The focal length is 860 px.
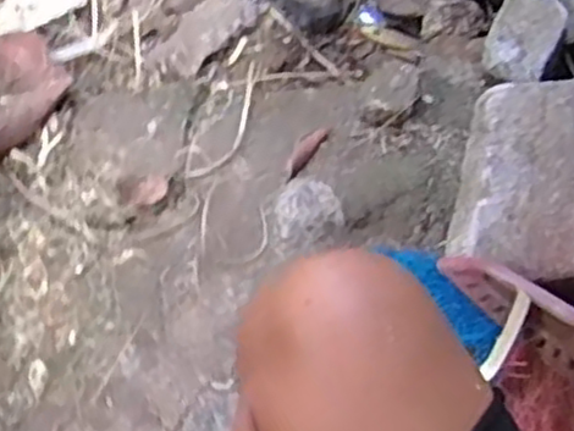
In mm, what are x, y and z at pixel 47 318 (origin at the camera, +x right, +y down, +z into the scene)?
(-243, 103, 882)

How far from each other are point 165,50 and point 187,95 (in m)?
0.082

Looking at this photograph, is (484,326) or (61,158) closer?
(484,326)

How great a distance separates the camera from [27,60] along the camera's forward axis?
3.420ft

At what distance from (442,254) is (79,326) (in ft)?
1.225

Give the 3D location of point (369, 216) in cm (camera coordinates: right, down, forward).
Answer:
(8.6, 0.1, 89.7)

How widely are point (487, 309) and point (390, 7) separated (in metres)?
0.482

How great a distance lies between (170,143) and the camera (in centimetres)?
98.7

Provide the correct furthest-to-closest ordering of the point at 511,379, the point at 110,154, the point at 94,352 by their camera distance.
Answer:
the point at 110,154, the point at 94,352, the point at 511,379

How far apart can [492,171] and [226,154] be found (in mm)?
295

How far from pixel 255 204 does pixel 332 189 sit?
88 millimetres

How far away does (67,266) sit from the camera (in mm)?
903

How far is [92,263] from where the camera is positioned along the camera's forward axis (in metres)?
0.911

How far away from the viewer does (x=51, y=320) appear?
2.894 feet

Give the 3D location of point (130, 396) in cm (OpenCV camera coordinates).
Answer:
(-15.2, 17.4, 84.6)

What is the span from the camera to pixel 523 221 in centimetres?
81.0

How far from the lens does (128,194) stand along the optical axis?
94.8 centimetres

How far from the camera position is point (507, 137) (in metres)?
0.834

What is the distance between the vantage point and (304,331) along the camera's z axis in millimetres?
486

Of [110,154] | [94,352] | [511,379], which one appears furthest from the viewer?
[110,154]

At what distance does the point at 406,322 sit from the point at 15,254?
0.547 metres

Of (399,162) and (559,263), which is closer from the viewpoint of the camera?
(559,263)

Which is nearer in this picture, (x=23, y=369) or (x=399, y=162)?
(x=23, y=369)
